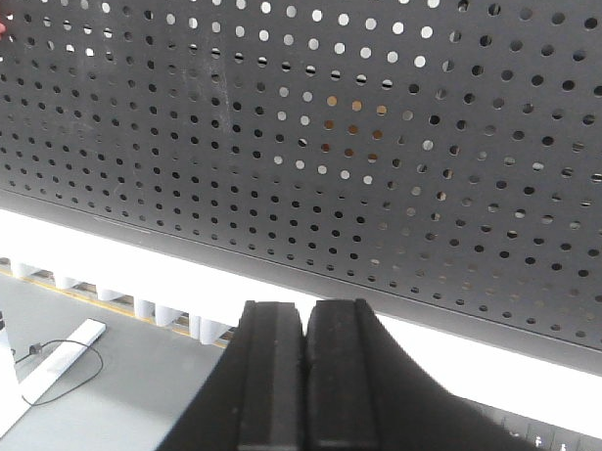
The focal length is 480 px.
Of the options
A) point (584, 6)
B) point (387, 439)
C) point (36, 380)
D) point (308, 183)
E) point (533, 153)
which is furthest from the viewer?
point (36, 380)

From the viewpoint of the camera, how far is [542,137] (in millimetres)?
282

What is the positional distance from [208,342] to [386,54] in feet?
4.048

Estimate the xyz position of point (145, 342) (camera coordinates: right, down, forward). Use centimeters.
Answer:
(-44.6, 33.7, 142.4)

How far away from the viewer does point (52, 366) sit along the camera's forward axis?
1.298 m

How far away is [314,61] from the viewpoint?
299 mm

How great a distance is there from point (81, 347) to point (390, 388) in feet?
4.789

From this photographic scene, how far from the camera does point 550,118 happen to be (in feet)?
0.905

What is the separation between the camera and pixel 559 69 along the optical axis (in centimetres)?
26.3

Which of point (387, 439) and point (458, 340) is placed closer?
point (387, 439)

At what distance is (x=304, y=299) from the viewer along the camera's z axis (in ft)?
1.272

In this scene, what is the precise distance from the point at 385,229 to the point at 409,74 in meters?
0.108

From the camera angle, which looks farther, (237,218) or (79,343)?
(79,343)

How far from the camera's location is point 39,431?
115.7cm

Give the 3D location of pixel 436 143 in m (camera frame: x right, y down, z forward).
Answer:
(0.084, -0.051, 0.301)

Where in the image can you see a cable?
(101, 361)

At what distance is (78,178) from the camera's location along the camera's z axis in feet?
1.324

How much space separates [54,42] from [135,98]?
7.0 centimetres
